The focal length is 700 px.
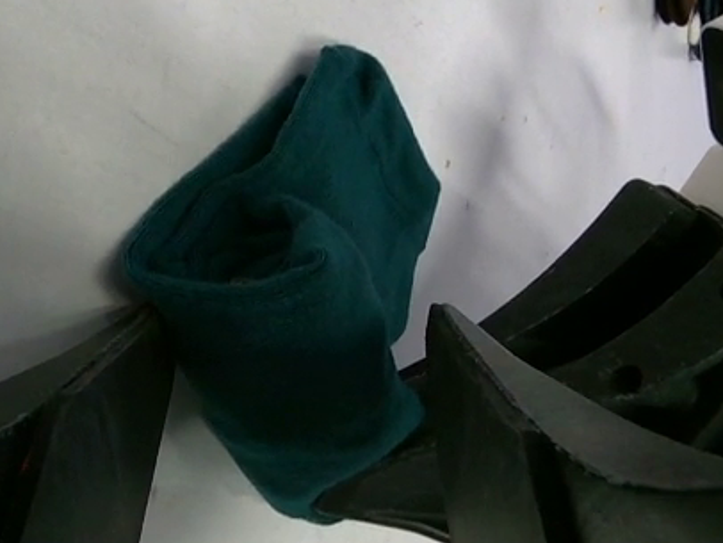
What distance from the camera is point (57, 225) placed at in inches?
4.93

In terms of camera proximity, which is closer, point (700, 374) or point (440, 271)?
point (700, 374)

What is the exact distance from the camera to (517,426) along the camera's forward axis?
0.084 meters

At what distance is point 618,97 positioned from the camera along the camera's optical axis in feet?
1.264

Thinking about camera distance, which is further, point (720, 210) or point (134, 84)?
point (720, 210)

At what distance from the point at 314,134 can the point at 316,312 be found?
4.5 centimetres

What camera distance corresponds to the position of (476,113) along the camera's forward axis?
0.826 feet

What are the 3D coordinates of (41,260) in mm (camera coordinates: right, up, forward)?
(-58, 2, 124)

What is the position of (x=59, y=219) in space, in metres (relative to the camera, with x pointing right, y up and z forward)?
(-0.056, 0.010, 0.125)

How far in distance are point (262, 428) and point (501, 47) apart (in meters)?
0.171

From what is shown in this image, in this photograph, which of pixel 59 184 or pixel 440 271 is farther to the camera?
pixel 440 271

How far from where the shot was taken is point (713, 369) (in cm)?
17.0

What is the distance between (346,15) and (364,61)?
13 mm

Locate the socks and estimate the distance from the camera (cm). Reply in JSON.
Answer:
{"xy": [292, 299], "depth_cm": 14.0}

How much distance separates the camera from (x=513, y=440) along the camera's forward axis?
8.3 centimetres

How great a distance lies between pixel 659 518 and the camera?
4.9 centimetres

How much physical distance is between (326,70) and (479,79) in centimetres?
9.5

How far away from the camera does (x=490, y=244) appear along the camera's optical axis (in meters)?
0.289
